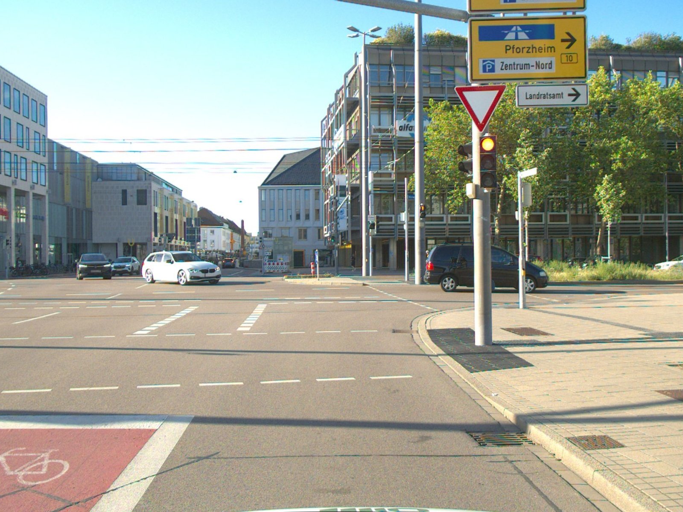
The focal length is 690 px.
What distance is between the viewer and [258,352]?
10.5 m

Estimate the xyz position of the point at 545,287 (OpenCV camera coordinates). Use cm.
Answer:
(801, 119, 2714)

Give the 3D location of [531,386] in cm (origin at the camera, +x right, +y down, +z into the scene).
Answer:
(215, 141, 782)

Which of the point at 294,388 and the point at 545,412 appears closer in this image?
the point at 545,412

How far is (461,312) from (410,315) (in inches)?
60.1

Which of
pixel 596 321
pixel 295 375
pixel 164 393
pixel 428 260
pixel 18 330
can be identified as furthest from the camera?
pixel 428 260

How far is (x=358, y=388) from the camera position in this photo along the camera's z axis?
307 inches

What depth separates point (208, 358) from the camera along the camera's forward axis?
32.5 feet

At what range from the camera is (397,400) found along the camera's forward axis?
23.8 feet

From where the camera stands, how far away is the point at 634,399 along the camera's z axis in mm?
6954

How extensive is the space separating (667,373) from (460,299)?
13.9m

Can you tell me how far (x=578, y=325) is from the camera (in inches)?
538

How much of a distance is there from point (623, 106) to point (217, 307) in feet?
173

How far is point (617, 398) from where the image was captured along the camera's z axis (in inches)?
276

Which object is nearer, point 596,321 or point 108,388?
point 108,388

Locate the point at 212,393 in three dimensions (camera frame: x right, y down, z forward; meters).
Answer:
(-1.41, 1.42, 7.50)

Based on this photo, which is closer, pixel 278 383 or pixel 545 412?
pixel 545 412

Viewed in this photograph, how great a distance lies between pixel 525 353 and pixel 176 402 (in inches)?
216

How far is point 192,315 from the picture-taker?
16842 mm

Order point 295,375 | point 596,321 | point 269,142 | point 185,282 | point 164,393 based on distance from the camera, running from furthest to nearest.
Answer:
point 269,142 → point 185,282 → point 596,321 → point 295,375 → point 164,393

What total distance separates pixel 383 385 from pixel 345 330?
5.36m

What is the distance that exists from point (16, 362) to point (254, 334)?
4414 mm

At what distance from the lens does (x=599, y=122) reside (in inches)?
2354
